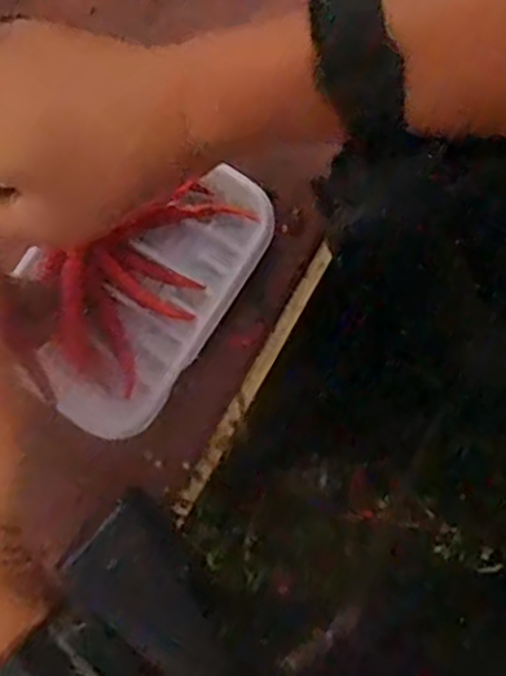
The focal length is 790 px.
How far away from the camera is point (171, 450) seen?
399 mm

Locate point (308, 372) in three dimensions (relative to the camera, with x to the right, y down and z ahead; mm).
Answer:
(28, 15, 392)

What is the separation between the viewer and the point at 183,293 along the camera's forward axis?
395 mm

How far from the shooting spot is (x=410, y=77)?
0.274 metres

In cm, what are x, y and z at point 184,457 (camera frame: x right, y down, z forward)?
(-3.0, 5.3, 39.9)

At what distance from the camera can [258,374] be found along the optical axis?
39.9cm

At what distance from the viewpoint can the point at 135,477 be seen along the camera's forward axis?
15.55 inches

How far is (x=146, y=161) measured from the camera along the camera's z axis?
28.3 cm

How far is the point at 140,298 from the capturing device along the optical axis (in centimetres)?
39.4

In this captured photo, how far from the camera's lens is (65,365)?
39.1cm

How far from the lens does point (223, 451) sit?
401 millimetres
